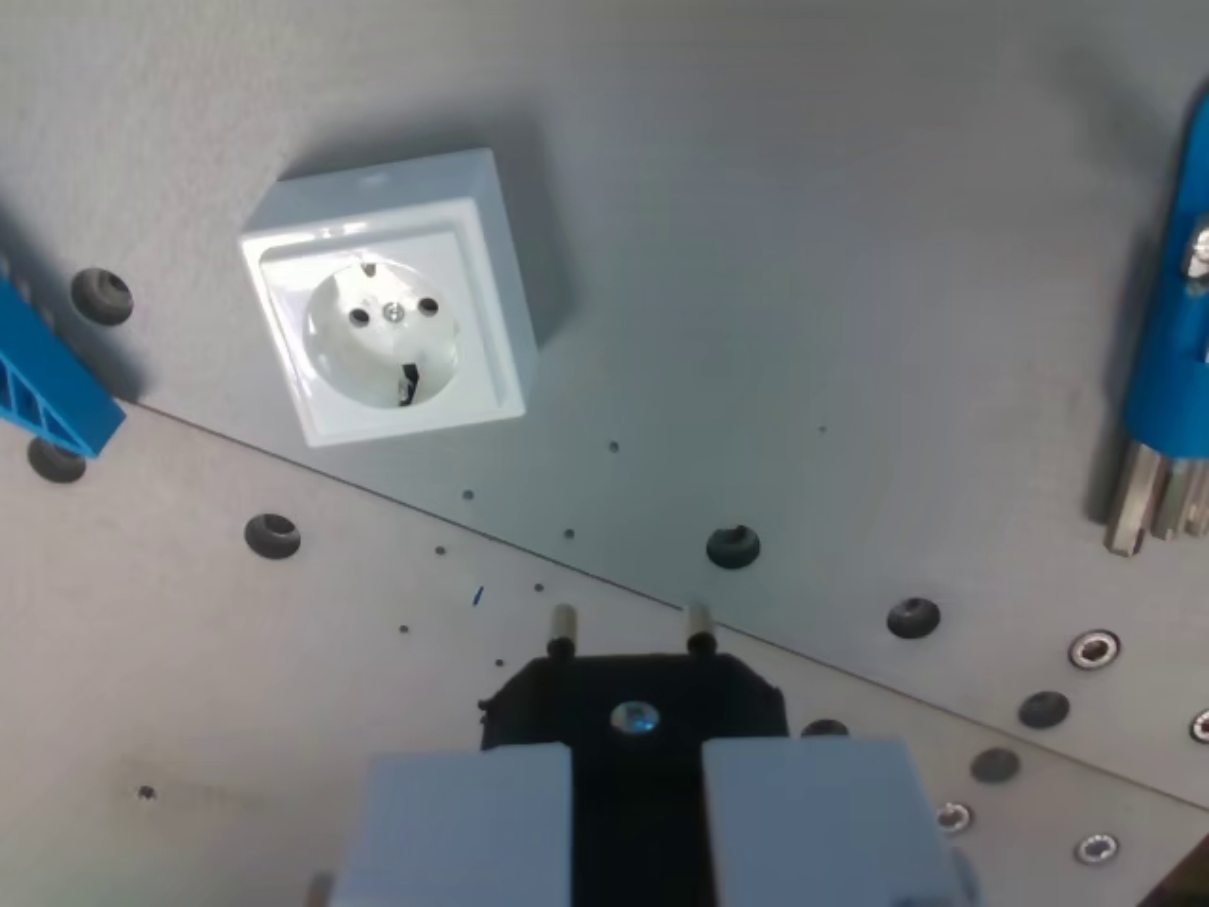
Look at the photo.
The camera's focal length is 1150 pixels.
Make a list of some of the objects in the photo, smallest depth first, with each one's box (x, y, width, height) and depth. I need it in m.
white power socket: [242, 149, 294, 297]; 0.306 m
blue plastic part: [0, 278, 125, 179]; 0.324 m

